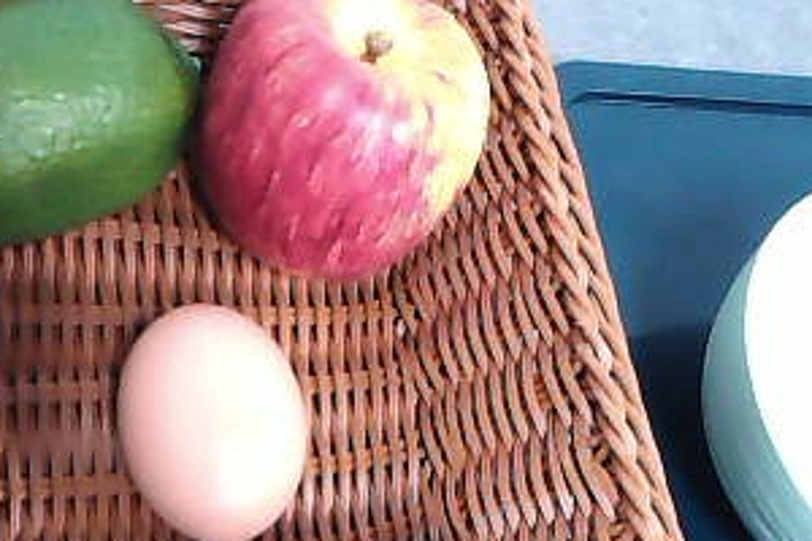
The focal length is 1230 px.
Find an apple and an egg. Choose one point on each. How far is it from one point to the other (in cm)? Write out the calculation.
Apple: pixel (345, 96), depth ≈ 28.4 cm
Egg: pixel (212, 407), depth ≈ 27.8 cm
Gap in the image plane ≈ 7.8 cm
Depth gap = 28.4 - 27.8 = 0.6 cm
Distance = √(gap in the image plane² + depth gap²) = √(7.8² + 0.6²) = 7.8 cm
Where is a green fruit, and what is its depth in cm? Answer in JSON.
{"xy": [39, 109], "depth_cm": 27.6}
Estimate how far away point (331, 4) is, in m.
0.30
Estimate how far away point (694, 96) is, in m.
0.43
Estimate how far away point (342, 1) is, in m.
0.30
